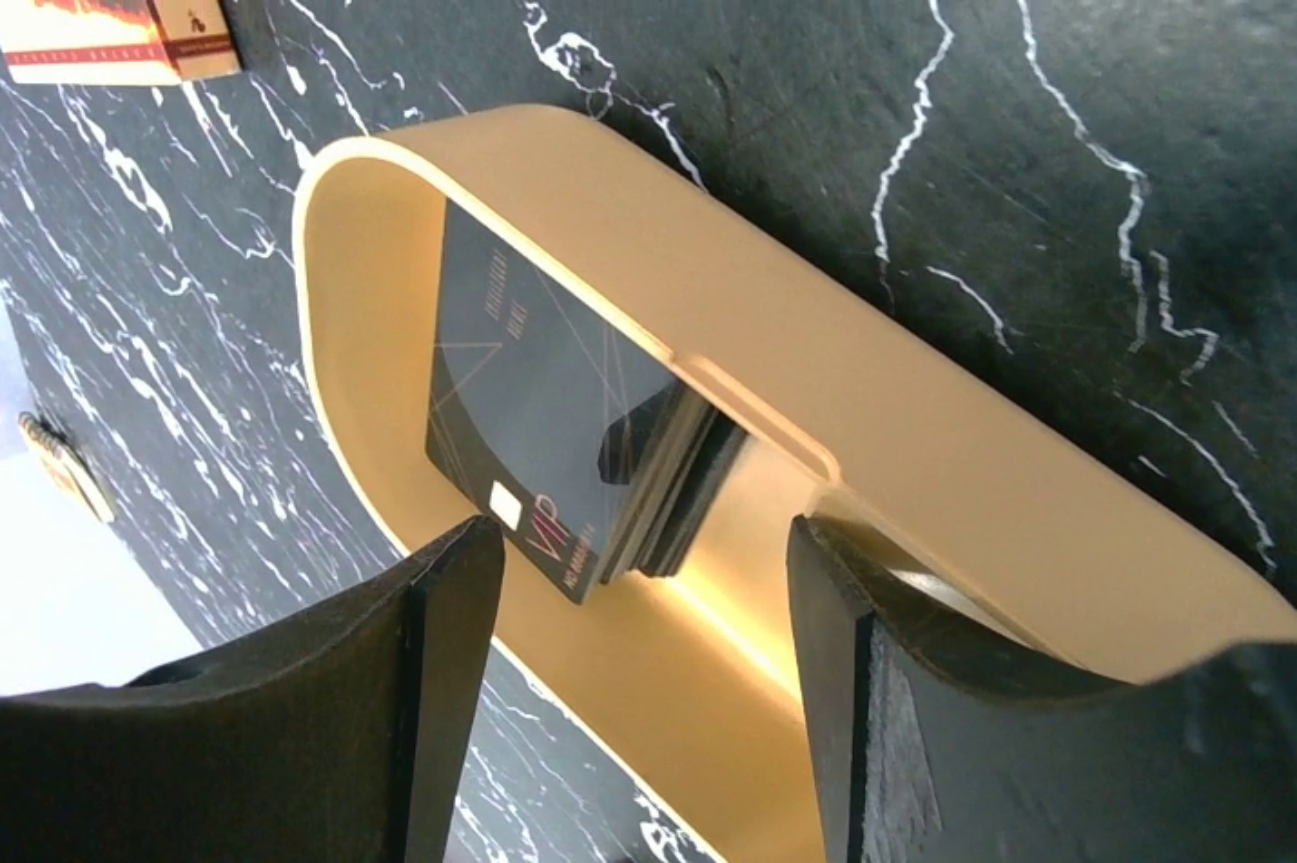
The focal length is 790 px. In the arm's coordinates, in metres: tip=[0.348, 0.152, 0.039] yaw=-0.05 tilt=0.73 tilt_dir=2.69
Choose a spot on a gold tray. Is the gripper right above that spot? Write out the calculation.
Gold tray: at (1000, 492)
Spot straight below the gripper: (686, 499)
Offset right in the picture ~ 0.059 m
Offset up in the picture ~ 0.037 m
Picture right, in the arm's axes = (cos(yaw), sin(yaw)) = (cos(-0.05), sin(-0.05)) = (0.999, -0.050)
Picture up, in the arm's axes = (-sin(yaw), cos(yaw)) = (0.050, 0.999)
Move = offset right * picture right + offset up * picture up = 0.059 * (0.999, -0.050) + 0.037 * (0.050, 0.999) = (0.061, 0.034) m
Goal = tip + move = (0.348, 0.152) + (0.061, 0.034) = (0.409, 0.186) m
Distance to move = sqrt(0.061**2 + 0.034**2) = 0.070 m
Lined up (within 0.02 m)? 0.070 >= 0.02, so no
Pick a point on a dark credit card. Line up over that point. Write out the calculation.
Dark credit card: at (517, 417)
Spot straight below the gripper: (686, 499)
Offset right in the picture ~ -0.032 m
Offset up in the picture ~ 0.014 m
Picture right, in the arm's axes = (cos(yaw), sin(yaw)) = (cos(-0.05), sin(-0.05)) = (0.999, -0.050)
Picture up, in the arm's axes = (-sin(yaw), cos(yaw)) = (0.050, 0.999)
Move = offset right * picture right + offset up * picture up = -0.032 * (0.999, -0.050) + 0.014 * (0.050, 0.999) = (-0.031, 0.016) m
Goal = tip + move = (0.348, 0.152) + (-0.031, 0.016) = (0.317, 0.168) m
Distance to move = sqrt((-0.031)**2 + 0.016**2) = 0.035 m
Lined up already (within 0.02 m)? 0.035 >= 0.02, so no
